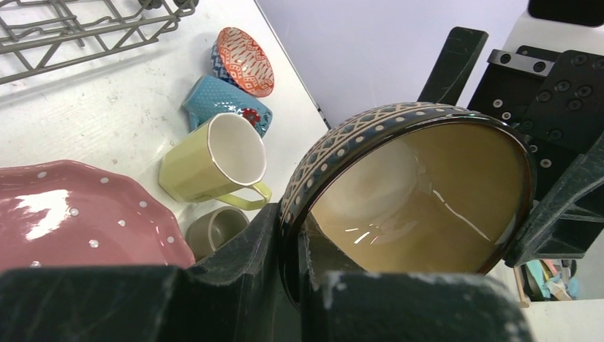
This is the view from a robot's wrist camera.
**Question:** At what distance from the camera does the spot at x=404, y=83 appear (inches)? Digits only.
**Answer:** 28.8

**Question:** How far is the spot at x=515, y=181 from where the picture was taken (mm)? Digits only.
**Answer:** 135

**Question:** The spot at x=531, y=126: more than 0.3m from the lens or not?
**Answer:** No

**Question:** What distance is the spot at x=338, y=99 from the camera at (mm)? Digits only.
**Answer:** 803

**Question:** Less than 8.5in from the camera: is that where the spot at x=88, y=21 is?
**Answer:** No

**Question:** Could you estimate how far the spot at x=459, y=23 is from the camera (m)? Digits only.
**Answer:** 0.634

